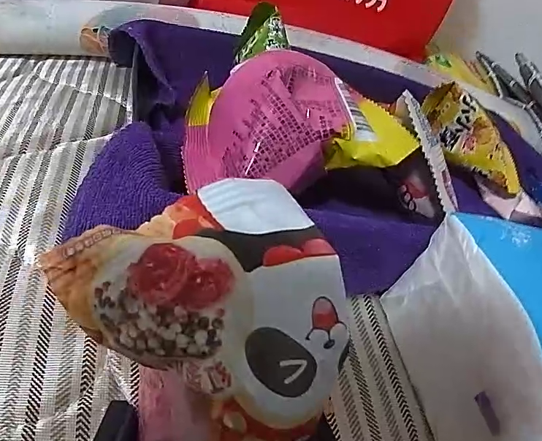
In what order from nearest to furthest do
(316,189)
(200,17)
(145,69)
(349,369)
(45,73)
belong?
(349,369), (316,189), (145,69), (45,73), (200,17)

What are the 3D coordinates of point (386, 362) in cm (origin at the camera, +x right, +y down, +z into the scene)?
(4.5, 5.2, 16.1)

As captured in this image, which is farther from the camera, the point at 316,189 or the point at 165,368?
the point at 316,189

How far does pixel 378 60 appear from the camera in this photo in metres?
0.35

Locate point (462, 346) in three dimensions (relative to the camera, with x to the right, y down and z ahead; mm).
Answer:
(65, 39, 138)

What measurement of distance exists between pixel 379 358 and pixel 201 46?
230mm

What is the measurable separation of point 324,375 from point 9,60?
0.31 metres

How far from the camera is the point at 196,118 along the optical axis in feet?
0.68

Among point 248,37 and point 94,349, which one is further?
point 248,37

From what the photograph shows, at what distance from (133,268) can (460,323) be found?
11.3 centimetres

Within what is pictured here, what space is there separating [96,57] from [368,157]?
0.23m

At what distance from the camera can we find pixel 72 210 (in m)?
0.14

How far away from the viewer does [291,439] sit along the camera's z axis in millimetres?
82

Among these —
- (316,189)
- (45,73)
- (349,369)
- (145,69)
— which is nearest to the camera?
(349,369)

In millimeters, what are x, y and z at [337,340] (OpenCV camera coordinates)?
(14, 23, 86)

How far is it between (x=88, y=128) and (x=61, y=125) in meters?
0.01

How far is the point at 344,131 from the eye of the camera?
0.18 metres

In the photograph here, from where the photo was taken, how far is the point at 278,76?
175 mm

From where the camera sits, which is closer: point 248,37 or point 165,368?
point 165,368

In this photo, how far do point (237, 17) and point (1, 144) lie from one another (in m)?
0.20

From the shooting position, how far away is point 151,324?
2.92 inches

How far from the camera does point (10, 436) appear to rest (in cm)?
9.7

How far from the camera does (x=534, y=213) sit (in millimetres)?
273
